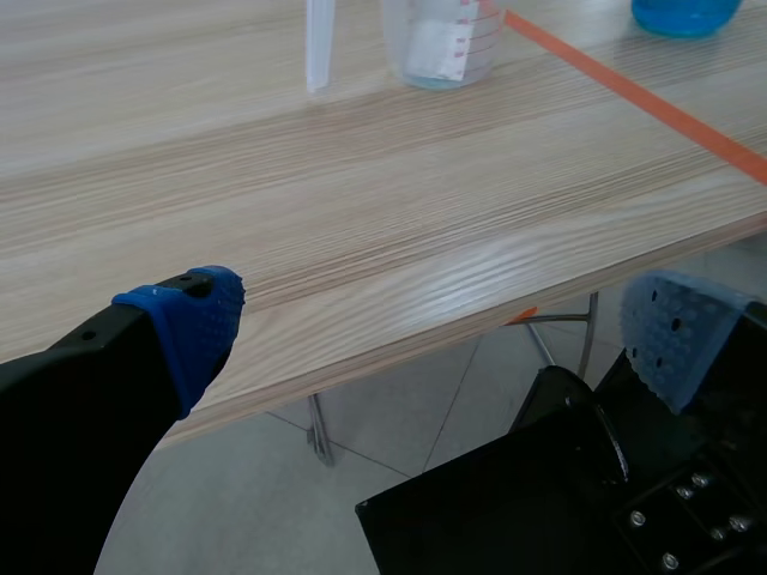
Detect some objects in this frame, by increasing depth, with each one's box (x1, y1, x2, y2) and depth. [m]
1. orange tape strip: [505, 11, 767, 186]; 0.262 m
2. clear plastic measuring cup: [381, 0, 502, 90]; 0.296 m

